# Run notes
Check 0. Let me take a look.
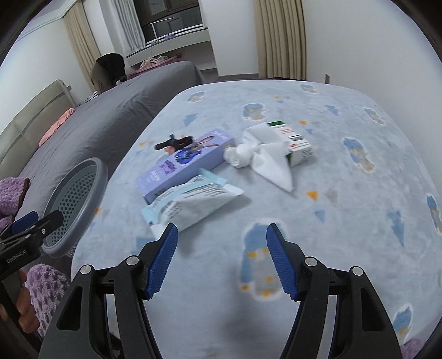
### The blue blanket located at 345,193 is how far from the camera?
Roughly 18.3 centimeters.

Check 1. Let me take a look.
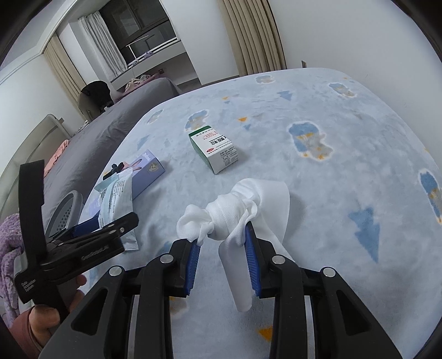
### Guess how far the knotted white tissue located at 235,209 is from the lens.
12.3 centimeters.

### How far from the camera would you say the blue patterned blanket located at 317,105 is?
Somewhere near 24.6 centimeters.

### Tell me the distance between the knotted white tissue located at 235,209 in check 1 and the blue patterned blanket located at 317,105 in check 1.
Somewhere around 26.4 centimeters.

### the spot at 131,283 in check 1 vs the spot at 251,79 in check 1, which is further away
The spot at 251,79 in check 1, it's more distant.

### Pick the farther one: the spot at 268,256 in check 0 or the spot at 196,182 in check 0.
The spot at 196,182 in check 0 sits farther back.

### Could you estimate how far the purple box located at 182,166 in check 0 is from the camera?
21.8 centimeters or so.

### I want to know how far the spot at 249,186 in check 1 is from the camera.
13.7 centimeters or so.

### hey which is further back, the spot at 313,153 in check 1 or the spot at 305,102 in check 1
The spot at 305,102 in check 1 sits farther back.

